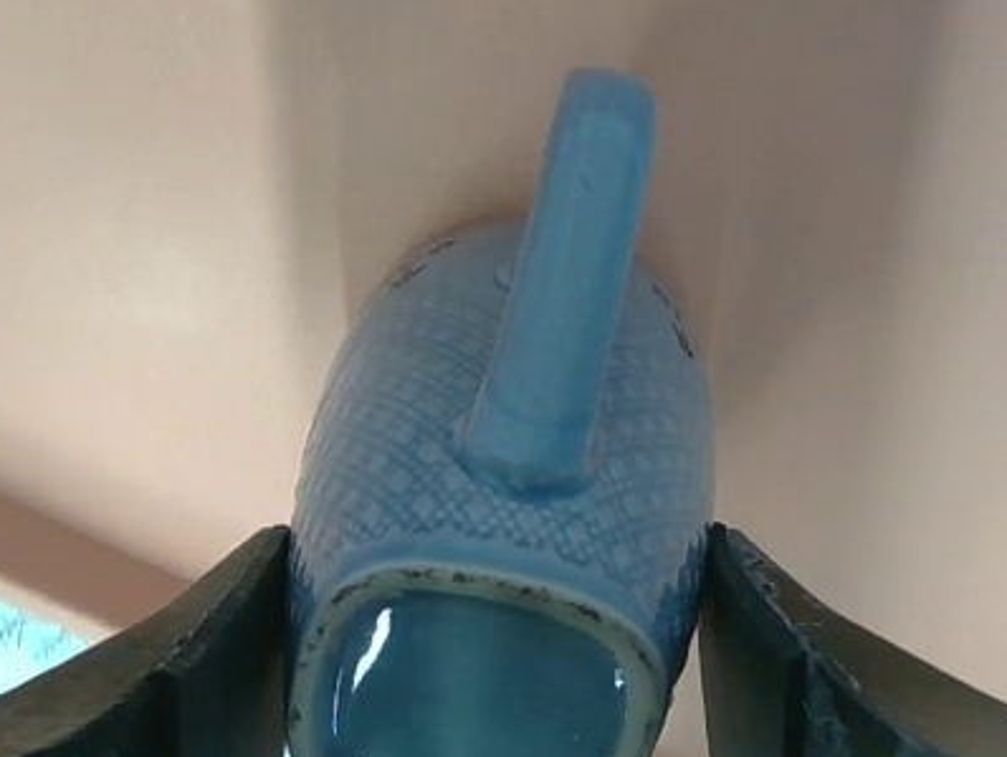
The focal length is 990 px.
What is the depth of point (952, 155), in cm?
17.2
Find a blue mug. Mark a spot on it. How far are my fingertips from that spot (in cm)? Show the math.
Where the fingertips would meet: pixel (491, 560), depth ≈ 14.9 cm
Blue mug: pixel (502, 520), depth ≈ 11.3 cm
Ahead = object depth - fingertip depth = 11.3 - 14.9 = -3.6 cm
Right of the fingertips ≈ 0.2 cm
Down from the fingertips ≈ -0.9 cm
Straight-line distance = √(ahead² + right² + down²) = √((-3.6)² + 0.2² + (-0.9)²) = 3.7 cm
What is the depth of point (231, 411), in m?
0.21
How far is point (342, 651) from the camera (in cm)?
11.4
